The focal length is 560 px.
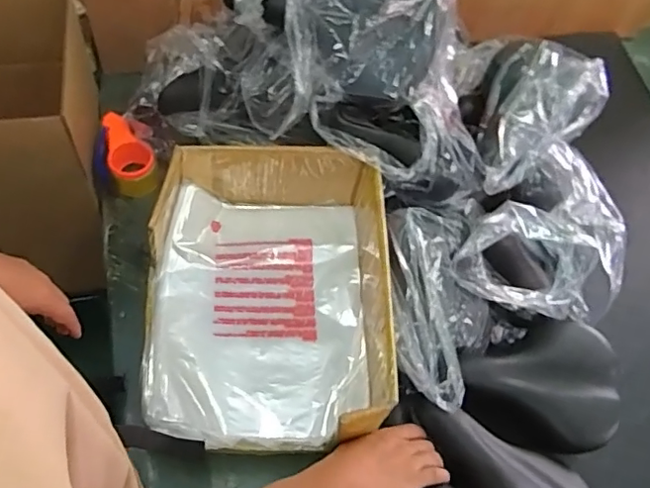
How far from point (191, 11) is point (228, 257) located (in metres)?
0.522

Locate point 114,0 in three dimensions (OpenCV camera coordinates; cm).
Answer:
(-39.7, -45.0, 106.2)

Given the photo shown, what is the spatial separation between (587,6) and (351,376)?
0.958 m

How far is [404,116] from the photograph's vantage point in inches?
33.21

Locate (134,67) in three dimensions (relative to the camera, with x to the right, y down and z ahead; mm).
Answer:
(-405, -365, 1183)

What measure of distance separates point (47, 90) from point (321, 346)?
76.9 centimetres

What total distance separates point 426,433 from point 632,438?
0.375m

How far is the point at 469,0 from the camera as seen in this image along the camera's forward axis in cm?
120.2

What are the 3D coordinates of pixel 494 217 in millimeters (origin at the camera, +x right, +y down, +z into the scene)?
(234, -34, 820)

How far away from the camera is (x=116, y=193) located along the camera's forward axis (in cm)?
100.4

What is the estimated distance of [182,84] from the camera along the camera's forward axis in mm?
1011

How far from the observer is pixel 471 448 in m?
0.716

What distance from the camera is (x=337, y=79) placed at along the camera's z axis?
0.779 m

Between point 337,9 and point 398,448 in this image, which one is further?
point 337,9

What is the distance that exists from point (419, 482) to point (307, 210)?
46.5 cm

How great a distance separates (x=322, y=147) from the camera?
0.846m

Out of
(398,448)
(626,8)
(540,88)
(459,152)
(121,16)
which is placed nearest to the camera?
(398,448)

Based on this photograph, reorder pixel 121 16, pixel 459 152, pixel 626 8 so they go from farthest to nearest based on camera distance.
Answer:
1. pixel 626 8
2. pixel 121 16
3. pixel 459 152

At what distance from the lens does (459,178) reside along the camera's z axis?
0.882 metres

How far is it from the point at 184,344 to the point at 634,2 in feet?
3.848

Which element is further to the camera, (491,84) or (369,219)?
(491,84)

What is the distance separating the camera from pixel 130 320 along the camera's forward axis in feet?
2.878
